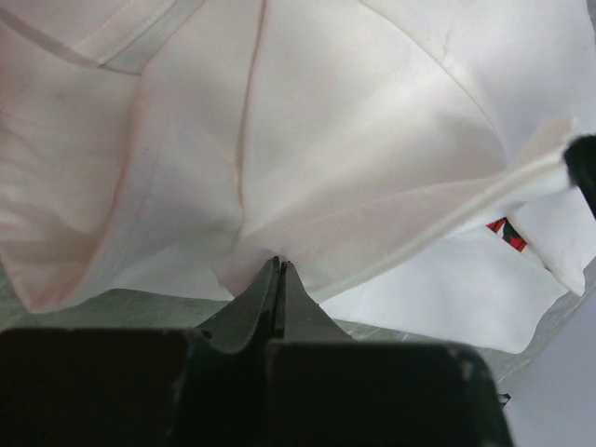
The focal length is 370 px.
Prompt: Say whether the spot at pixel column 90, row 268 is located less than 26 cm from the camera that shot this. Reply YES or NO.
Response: YES

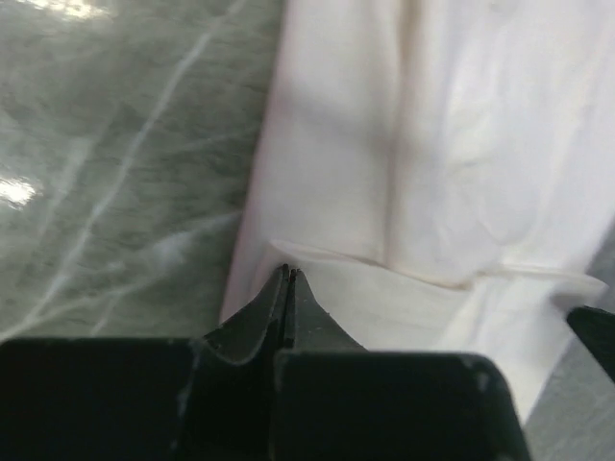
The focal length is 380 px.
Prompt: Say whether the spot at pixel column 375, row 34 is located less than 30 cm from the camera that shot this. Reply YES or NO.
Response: YES

